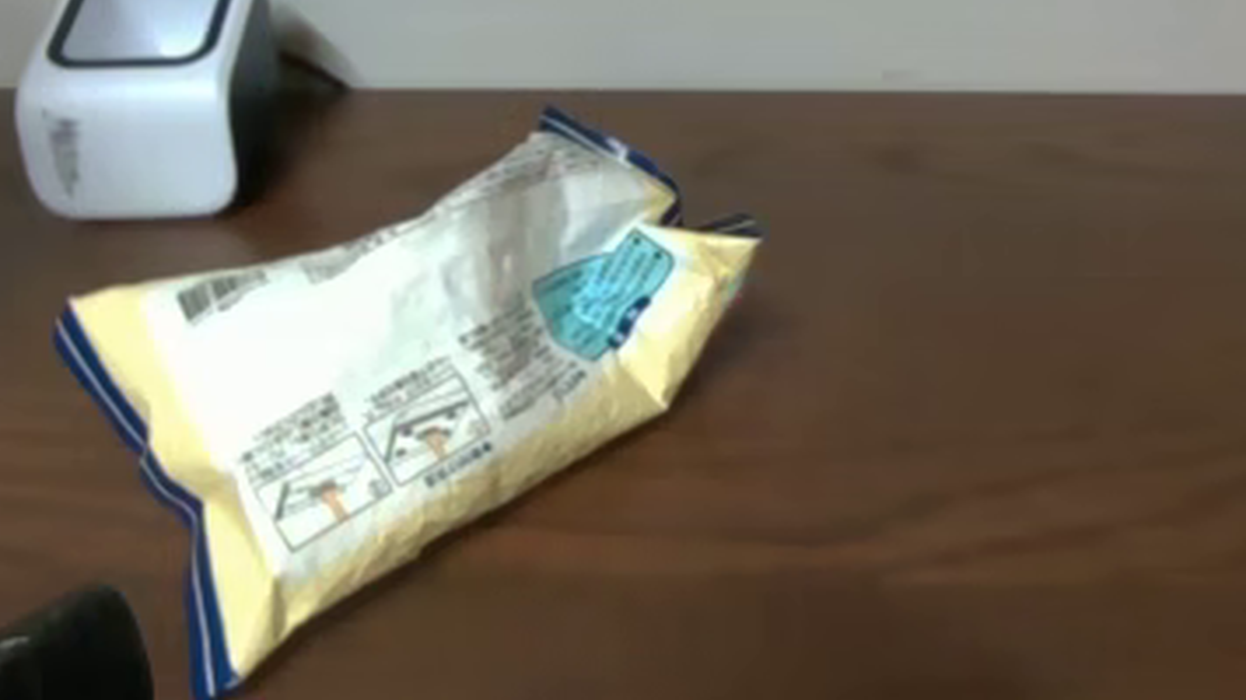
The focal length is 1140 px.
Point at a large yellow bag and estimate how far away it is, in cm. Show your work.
Position in the image: (344, 390)
Edge pixels: (157, 494), (747, 261)
Apparent span = sqrt((747 - 157)**2 + (494 - 261)**2) = 634 px
True span ~ 17.8 cm
Depth = focal length * true span / apparent span = 1140 * 17.8 / 634 = 32.0 cm
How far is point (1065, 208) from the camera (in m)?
0.492
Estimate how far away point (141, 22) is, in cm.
49.4
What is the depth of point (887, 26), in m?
0.585
